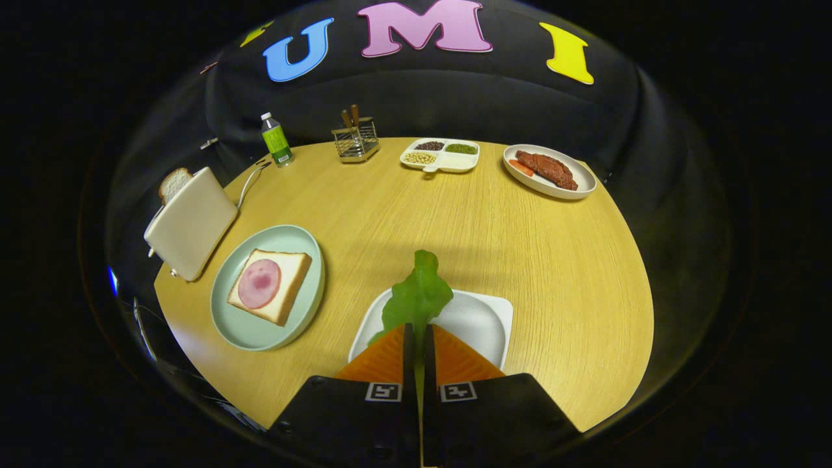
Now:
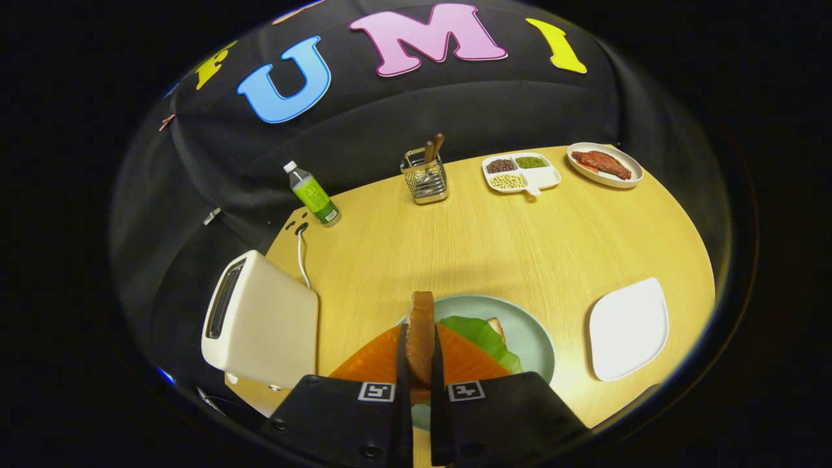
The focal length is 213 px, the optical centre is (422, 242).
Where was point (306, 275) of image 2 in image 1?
[242, 200]
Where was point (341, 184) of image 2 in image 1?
[312, 138]
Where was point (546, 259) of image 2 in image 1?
[387, 226]
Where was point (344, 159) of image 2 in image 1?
[319, 116]
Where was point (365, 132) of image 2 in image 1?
[341, 97]
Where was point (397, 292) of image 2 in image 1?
[275, 221]
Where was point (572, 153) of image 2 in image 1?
[515, 151]
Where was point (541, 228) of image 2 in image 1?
[409, 201]
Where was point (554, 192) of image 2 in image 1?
[459, 177]
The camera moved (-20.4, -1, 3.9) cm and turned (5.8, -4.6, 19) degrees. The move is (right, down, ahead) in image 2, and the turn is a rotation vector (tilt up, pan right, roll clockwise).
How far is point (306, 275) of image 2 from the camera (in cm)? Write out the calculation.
In image 1: (242, 200)
Lens distortion: too large to triangulate
Depth ≈ 40.7 cm
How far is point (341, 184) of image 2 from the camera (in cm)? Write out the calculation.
In image 1: (312, 138)
Lens distortion: too large to triangulate
Depth ≈ 66.2 cm
